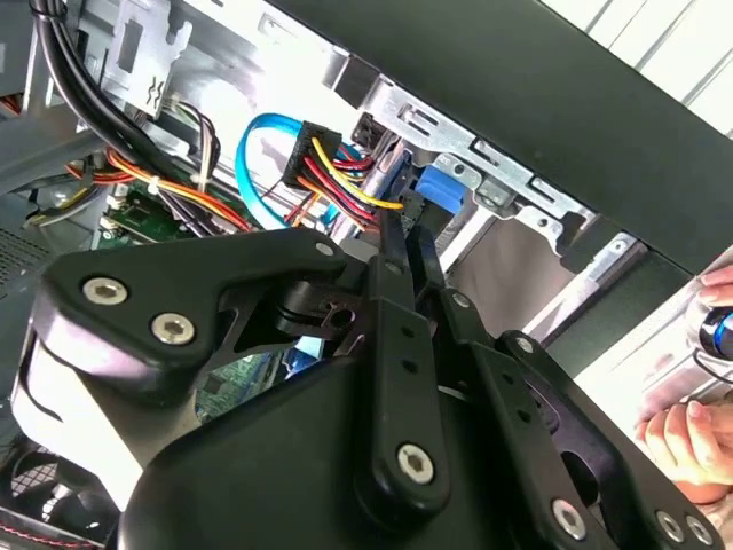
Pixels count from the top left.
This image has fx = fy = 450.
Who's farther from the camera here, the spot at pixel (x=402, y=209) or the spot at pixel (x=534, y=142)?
The spot at pixel (x=402, y=209), by depth.
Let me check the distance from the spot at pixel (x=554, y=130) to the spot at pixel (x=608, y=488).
My estimate is 9.2 centimetres.
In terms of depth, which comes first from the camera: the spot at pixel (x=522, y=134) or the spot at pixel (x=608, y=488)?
Closer: the spot at pixel (x=608, y=488)
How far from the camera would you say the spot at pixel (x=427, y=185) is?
It's about 15.3 centimetres away.
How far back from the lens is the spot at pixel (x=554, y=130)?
It's about 12.8 centimetres away.
